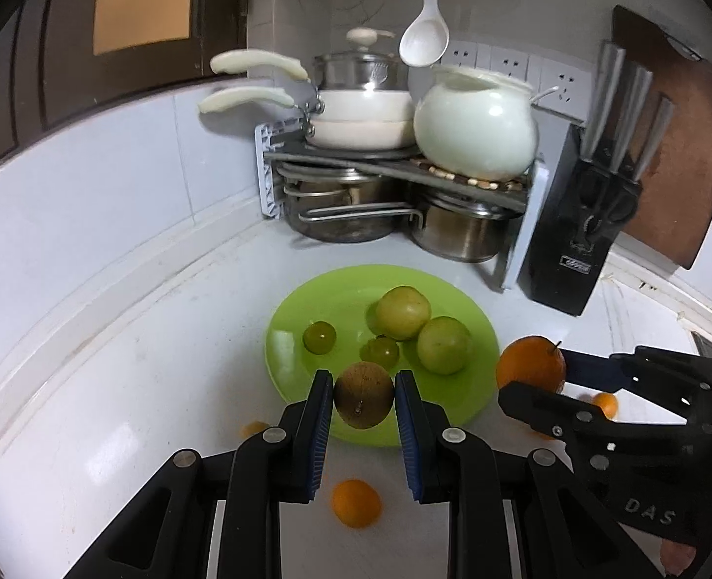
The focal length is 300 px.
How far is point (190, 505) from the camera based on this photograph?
4.9 cm

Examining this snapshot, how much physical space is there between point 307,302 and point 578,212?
0.323 m

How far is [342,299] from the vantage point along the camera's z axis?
13.13 inches

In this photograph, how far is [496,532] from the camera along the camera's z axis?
40 mm

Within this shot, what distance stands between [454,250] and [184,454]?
1.311 feet

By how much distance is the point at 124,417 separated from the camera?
0.674ft

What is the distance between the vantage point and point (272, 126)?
1.334 feet

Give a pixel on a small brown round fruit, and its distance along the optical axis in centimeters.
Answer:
[365, 394], 11.2 centimeters

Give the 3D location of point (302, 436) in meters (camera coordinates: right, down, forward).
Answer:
(-0.016, 0.042, 0.078)

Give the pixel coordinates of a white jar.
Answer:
(475, 121)

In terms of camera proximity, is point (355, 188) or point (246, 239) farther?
point (246, 239)

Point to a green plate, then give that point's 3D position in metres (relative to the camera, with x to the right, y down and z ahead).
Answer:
[318,307], at (-0.040, 0.019, 0.317)

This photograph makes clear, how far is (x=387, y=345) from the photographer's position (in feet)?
0.840

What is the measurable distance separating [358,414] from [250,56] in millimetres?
398

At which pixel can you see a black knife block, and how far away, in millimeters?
(576, 244), 292 millimeters

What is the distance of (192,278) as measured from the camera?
0.372 metres

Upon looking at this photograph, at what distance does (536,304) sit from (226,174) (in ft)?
1.593

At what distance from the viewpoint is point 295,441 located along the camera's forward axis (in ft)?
0.250

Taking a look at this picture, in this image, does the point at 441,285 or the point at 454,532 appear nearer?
the point at 454,532

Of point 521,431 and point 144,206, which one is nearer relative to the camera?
point 521,431

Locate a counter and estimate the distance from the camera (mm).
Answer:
[195,378], 251 mm

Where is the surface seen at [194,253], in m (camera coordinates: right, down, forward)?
(-0.239, -0.054, 0.399)
